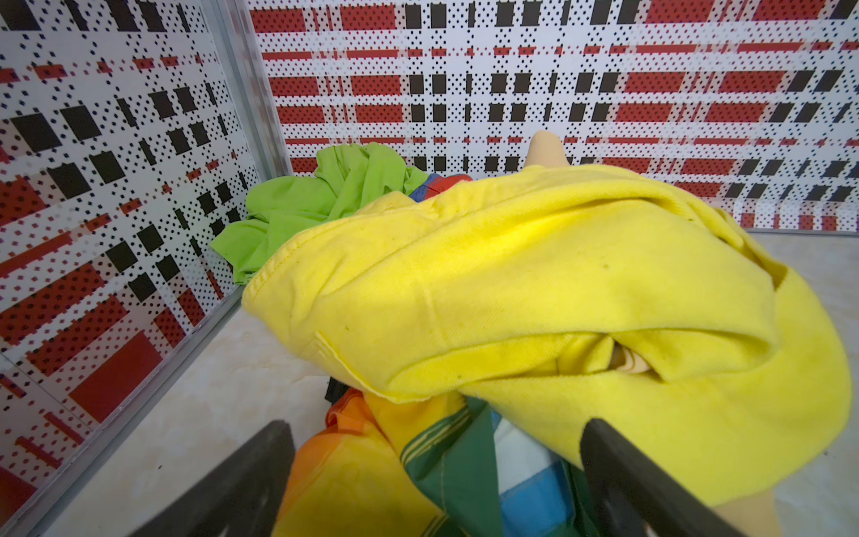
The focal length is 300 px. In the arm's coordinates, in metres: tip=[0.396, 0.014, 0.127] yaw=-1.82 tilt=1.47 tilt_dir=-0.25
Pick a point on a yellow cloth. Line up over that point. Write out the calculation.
Yellow cloth: pixel (481, 291)
Spot straight below the gripper: (435, 509)
Offset right in the image: about 0.023 m
Offset up in the image: about 0.060 m
Image right, in the arm's axes = (cos(yaw), sin(yaw)) = (cos(-1.82), sin(-1.82)) = (-0.247, -0.969)
Image up, in the arm's axes = (-sin(yaw), cos(yaw)) = (0.969, -0.247)
Move = offset right * image right + offset up * image up = 0.023 * (-0.247, -0.969) + 0.060 * (0.969, -0.247) = (0.052, -0.037) m
Goal = tip + move = (0.396, 0.014) + (0.052, -0.037) = (0.448, -0.023) m
Distance to move = sqrt(0.052^2 + (-0.037)^2) = 0.064 m
Already lined up (within 0.02 m)? 0.064 >= 0.02, so no
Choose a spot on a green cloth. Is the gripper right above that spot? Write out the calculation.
Green cloth: pixel (359, 172)
Spot straight below the gripper: (435, 509)
Offset right in the image: about -0.086 m
Offset up in the image: about 0.308 m
Image right, in the arm's axes = (cos(yaw), sin(yaw)) = (cos(-1.82), sin(-1.82)) = (-0.247, -0.969)
Image up, in the arm's axes = (-sin(yaw), cos(yaw)) = (0.969, -0.247)
Move = offset right * image right + offset up * image up = -0.086 * (-0.247, -0.969) + 0.308 * (0.969, -0.247) = (0.320, 0.007) m
Goal = tip + move = (0.396, 0.014) + (0.320, 0.007) = (0.716, 0.021) m
Distance to move = sqrt(0.320^2 + 0.007^2) = 0.320 m
Lined up (within 0.02 m)? 0.320 >= 0.02, so no
